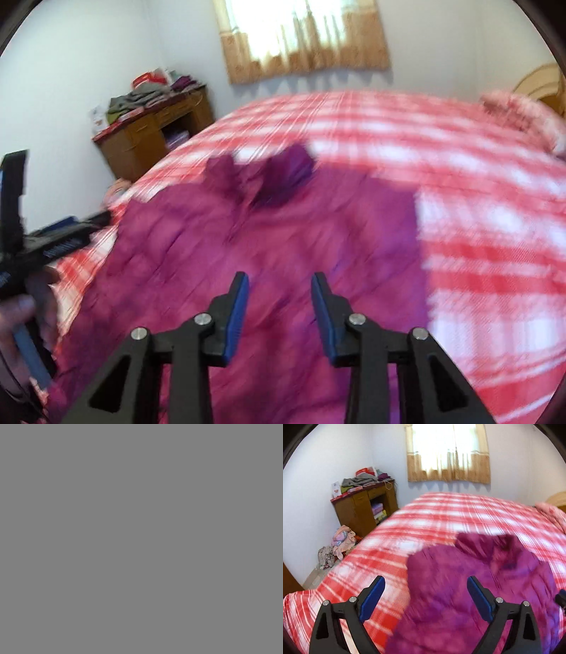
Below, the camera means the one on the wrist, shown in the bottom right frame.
Q: Where along the depth axis is the wooden cabinet seen at (x=363, y=509), counting from the camera? Measure in cm.
A: I'd estimate 124.4 cm.
Q: So how much further back is point (x=337, y=545) than point (x=474, y=565), then? Measure in cm.
A: Around 89.3 cm, I think.
Q: Give me the range from the camera to the red-and-white plaid bed cover seen at (x=460, y=516). Measure in cm.
A: Depth: 51.0 cm.
